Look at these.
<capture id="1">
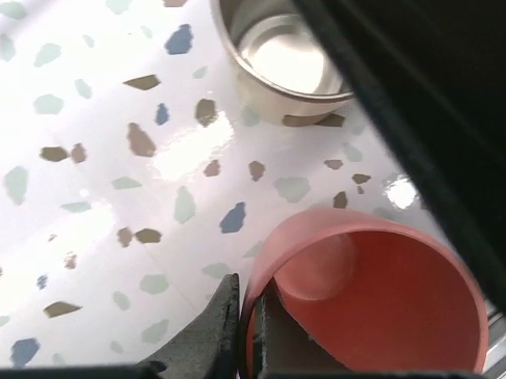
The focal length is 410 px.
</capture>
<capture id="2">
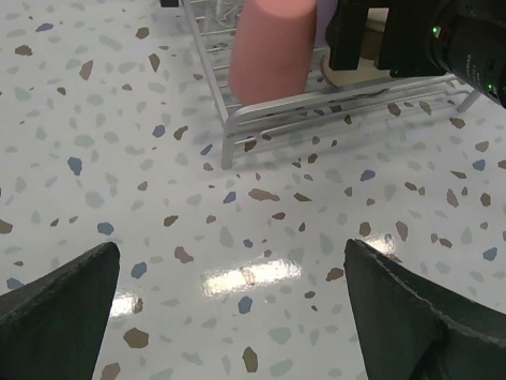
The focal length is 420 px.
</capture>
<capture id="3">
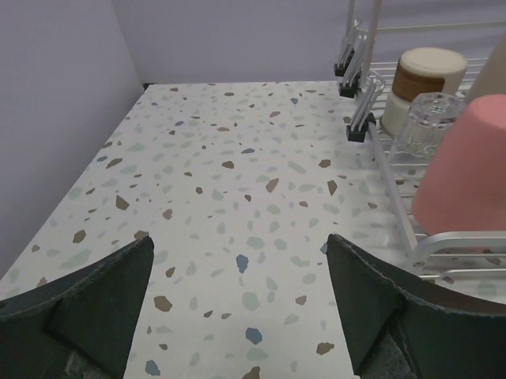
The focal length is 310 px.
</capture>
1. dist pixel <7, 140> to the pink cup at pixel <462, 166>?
About 46.8 cm.
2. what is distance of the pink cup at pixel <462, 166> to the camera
About 21.9 cm.
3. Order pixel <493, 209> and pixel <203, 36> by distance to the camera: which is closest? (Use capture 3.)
Pixel <493, 209>.
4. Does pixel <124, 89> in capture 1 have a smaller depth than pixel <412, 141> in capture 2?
Yes.
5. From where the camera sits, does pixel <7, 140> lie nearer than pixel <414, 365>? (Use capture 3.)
No.
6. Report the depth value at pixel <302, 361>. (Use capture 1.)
About 7.2 cm.
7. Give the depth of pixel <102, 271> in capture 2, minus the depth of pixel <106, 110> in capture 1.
-9.7 cm.
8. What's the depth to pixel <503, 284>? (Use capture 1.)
About 3.8 cm.
